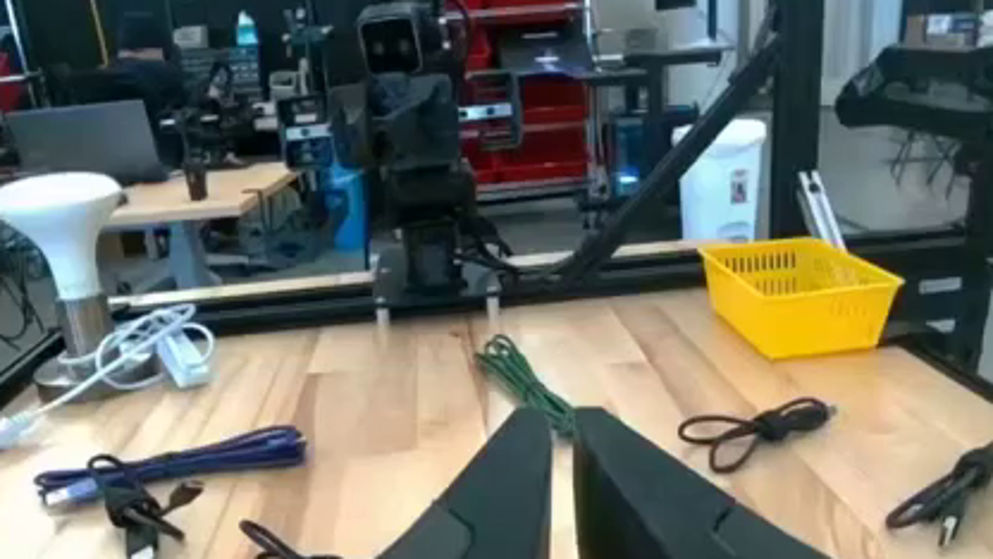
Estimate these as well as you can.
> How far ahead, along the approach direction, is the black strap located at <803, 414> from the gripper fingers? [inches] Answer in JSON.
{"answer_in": 13.5}
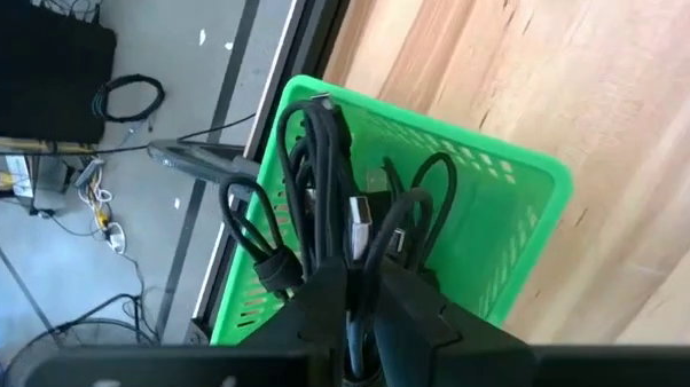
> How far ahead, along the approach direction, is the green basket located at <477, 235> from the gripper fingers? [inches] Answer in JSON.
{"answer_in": 2.3}
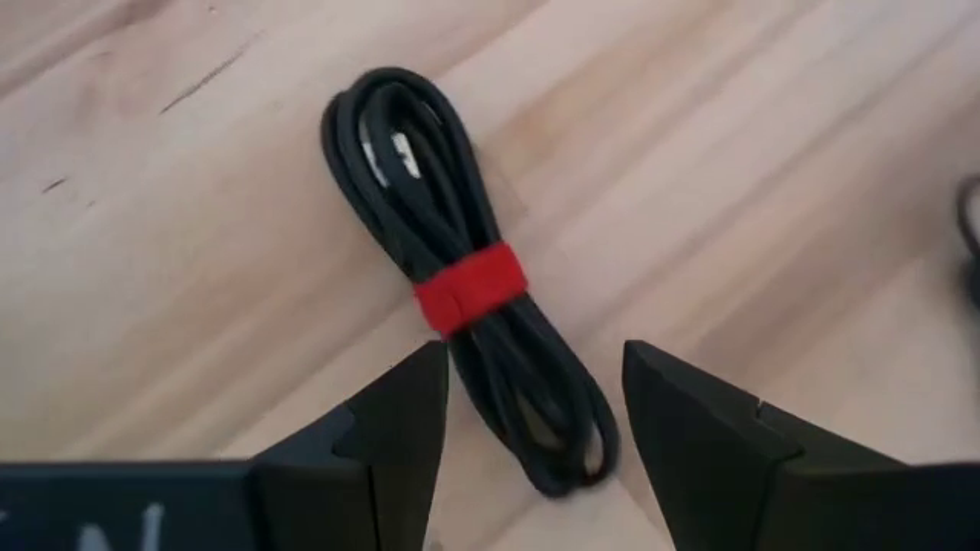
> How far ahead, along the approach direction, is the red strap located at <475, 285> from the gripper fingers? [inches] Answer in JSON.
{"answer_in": 0.8}
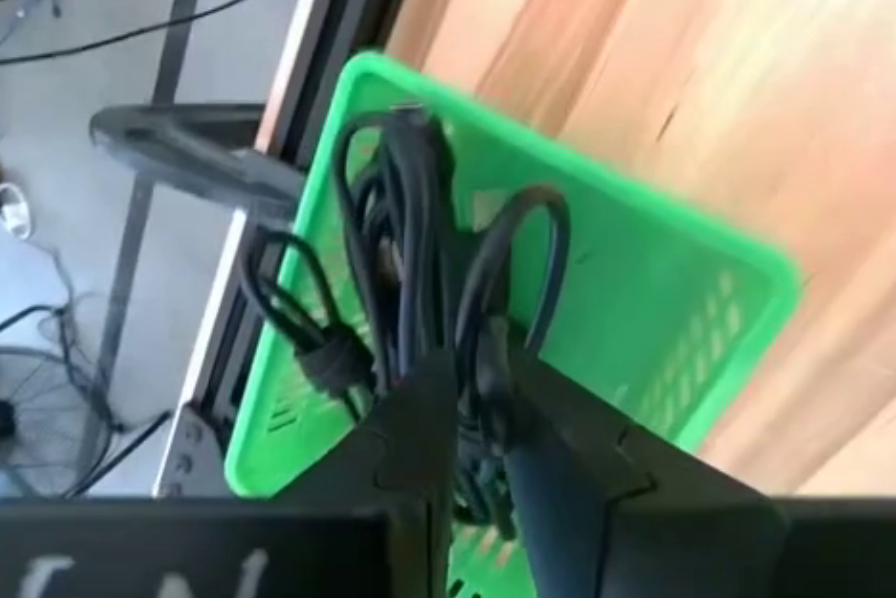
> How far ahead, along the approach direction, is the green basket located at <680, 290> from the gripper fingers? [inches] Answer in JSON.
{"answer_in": 2.6}
